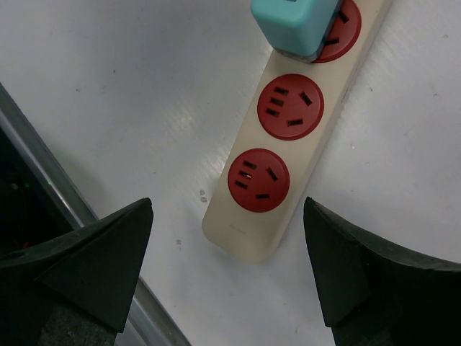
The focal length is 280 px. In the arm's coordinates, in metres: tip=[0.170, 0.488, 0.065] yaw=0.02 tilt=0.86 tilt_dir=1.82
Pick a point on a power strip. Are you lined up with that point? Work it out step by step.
Power strip: at (247, 225)
Where the gripper would land, going straight down: (235, 201)
Offset right in the picture ≈ 0.007 m
Offset up in the picture ≈ -0.014 m
Picture right, in the arm's axes = (cos(yaw), sin(yaw)) = (cos(0.02), sin(0.02)) = (1.000, 0.020)
Picture up, in the arm's axes = (-sin(yaw), cos(yaw)) = (-0.020, 1.000)
Move = offset right × picture right + offset up × picture up = 0.007 × (1.000, 0.020) + (-0.014) × (-0.020, 1.000) = (0.007, -0.014) m
New position = tip + move = (0.170, 0.488) + (0.007, -0.014) = (0.177, 0.474) m
Length of the move = √(0.007² + (-0.014)²) = 0.016 m
Lined up (within 0.02 m)? 0.016 < 0.02, so yes
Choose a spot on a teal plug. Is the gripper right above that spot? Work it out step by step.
Teal plug: at (295, 27)
Where the gripper would land, going straight down: (235, 201)
Offset right in the picture ≈ 0.038 m
Offset up in the picture ≈ 0.078 m
Picture right, in the arm's axes = (cos(yaw), sin(yaw)) = (cos(0.02), sin(0.02)) = (1.000, 0.020)
Picture up, in the arm's axes = (-sin(yaw), cos(yaw)) = (-0.020, 1.000)
Move = offset right × picture right + offset up × picture up = 0.038 × (1.000, 0.020) + 0.078 × (-0.020, 1.000) = (0.036, 0.079) m
New position = tip + move = (0.170, 0.488) + (0.036, 0.079) = (0.206, 0.567) m
Length of the move = √(0.036² + 0.079²) = 0.087 m
Lined up (within 0.02 m)? 0.087 ≥ 0.02, so no
